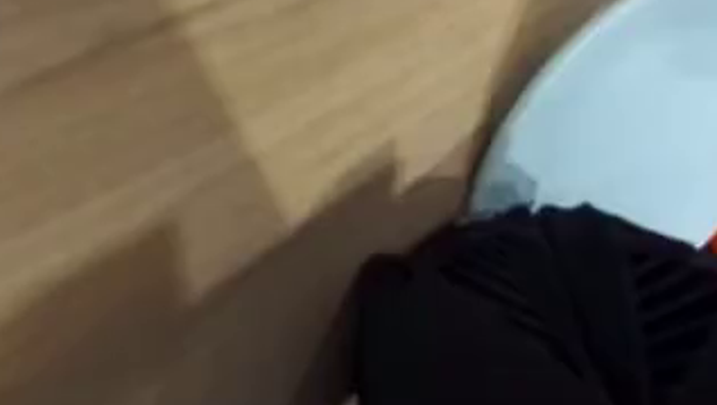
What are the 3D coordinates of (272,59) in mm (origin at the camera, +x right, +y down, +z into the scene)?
(-11, -18, 106)

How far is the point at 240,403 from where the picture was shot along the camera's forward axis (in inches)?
5.26

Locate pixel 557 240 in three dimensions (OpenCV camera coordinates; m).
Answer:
(0.040, 0.008, 0.166)

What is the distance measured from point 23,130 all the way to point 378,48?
0.07m

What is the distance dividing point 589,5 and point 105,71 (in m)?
0.18

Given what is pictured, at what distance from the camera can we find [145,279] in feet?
0.33

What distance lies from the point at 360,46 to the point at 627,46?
90mm

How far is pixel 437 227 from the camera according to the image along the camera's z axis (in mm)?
188

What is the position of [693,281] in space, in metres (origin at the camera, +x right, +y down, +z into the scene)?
(0.061, 0.014, 0.153)

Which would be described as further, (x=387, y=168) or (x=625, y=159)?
(x=625, y=159)

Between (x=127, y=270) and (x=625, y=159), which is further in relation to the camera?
(x=625, y=159)

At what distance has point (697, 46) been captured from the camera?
0.20 meters

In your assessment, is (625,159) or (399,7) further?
(625,159)

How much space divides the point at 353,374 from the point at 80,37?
0.11 metres

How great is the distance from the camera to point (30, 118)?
0.248 ft

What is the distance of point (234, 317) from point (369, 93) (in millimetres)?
41

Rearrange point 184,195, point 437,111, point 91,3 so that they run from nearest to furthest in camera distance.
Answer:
point 91,3 → point 184,195 → point 437,111

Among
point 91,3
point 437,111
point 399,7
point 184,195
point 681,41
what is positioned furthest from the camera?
point 681,41

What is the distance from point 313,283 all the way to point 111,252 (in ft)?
0.17

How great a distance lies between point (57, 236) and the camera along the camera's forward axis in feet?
0.28

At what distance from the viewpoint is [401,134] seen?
149 millimetres

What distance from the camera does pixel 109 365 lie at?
10.0 centimetres

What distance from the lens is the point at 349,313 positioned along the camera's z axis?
15.9cm
